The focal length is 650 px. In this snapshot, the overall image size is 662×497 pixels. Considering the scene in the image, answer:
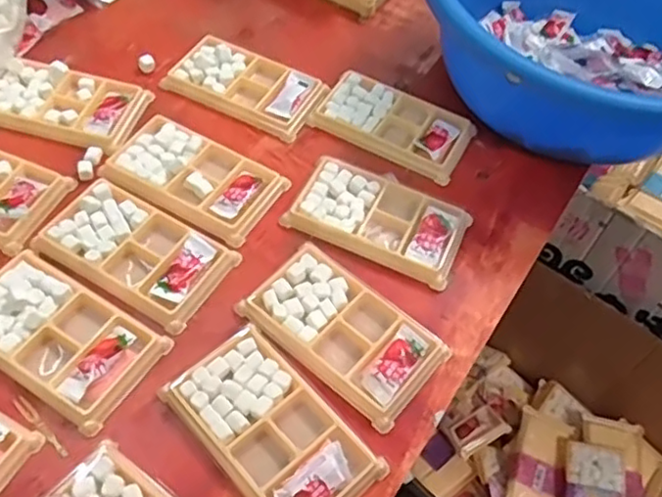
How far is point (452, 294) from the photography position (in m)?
0.496

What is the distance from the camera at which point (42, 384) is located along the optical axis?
1.384ft

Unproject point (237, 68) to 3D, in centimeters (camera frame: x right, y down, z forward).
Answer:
(-8.8, -16.9, 61.0)

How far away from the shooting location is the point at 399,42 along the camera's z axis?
26.22 inches

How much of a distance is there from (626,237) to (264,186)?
0.430 meters

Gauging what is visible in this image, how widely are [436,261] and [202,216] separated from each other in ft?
0.610

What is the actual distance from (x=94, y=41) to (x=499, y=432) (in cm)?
67.3

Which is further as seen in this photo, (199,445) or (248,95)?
(248,95)

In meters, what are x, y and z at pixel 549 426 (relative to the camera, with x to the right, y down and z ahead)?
(0.285, 0.232, 0.846)

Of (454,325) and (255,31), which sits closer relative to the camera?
(454,325)

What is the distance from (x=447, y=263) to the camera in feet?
1.650

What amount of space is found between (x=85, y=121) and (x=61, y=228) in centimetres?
11.4

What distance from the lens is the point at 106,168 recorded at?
1.742 feet

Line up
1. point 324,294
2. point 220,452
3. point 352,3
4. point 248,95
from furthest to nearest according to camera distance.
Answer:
point 352,3, point 248,95, point 324,294, point 220,452

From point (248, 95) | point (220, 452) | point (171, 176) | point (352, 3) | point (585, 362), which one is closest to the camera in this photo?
point (220, 452)

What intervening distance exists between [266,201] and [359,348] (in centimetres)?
14.9

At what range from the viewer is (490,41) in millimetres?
496

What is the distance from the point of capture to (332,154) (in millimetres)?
569

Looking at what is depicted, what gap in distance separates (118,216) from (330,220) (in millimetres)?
166

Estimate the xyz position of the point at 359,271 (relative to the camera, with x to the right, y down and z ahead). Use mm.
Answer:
(22, 18, 496)

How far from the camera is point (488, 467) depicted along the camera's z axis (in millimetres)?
843

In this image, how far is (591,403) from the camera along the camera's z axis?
2.916 feet

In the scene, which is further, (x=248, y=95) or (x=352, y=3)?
(x=352, y=3)
